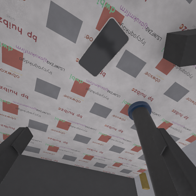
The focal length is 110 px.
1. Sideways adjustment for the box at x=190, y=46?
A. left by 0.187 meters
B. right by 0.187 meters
B
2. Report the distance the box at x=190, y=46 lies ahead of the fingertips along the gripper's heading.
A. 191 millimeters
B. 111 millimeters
A
